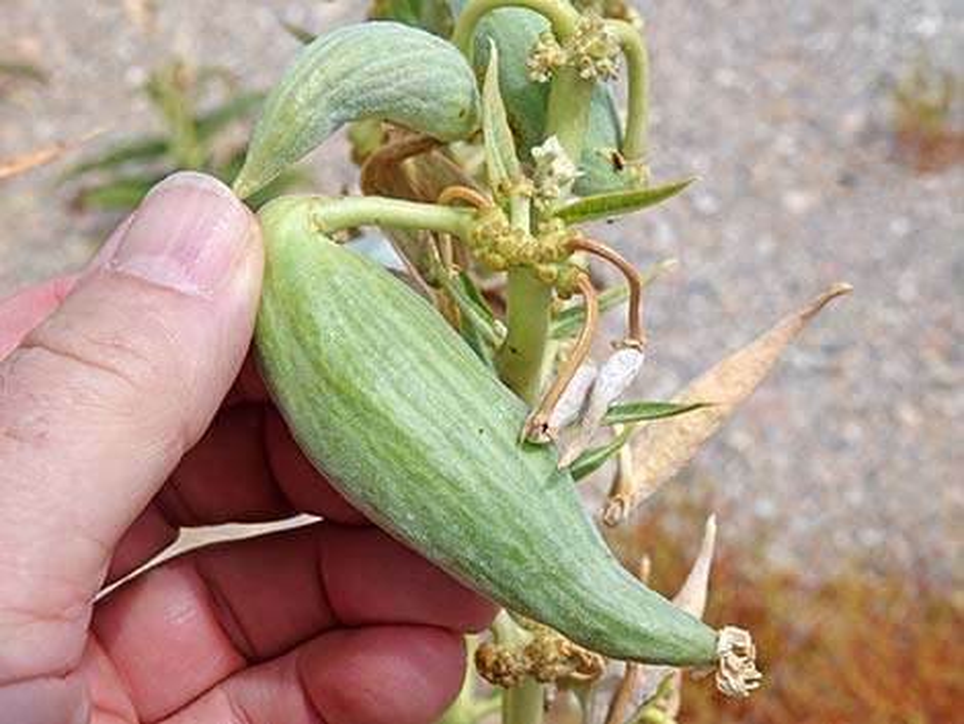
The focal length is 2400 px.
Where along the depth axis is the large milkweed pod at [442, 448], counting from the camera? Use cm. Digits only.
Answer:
31.5
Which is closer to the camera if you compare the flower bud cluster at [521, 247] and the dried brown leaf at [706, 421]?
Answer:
flower bud cluster
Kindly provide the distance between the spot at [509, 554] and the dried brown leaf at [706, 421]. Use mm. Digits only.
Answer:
83
